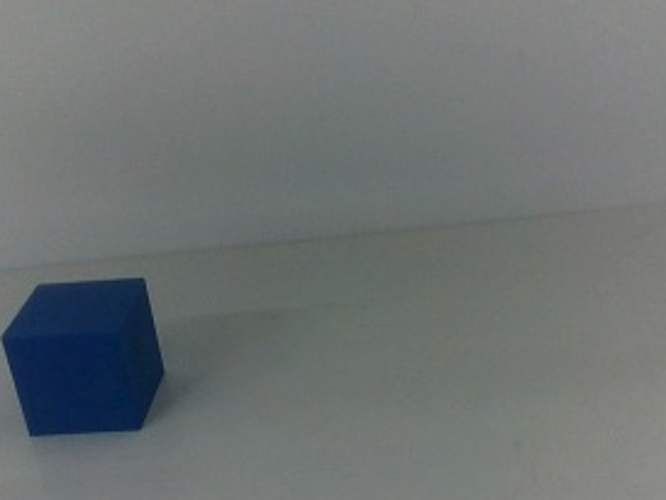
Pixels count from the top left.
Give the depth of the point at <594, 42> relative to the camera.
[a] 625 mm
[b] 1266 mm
a
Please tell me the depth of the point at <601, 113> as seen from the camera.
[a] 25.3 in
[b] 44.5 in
a
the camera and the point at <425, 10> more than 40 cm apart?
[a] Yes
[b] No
a
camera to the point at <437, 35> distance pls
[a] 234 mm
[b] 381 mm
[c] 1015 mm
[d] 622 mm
d
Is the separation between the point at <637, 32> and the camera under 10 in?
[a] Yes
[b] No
b
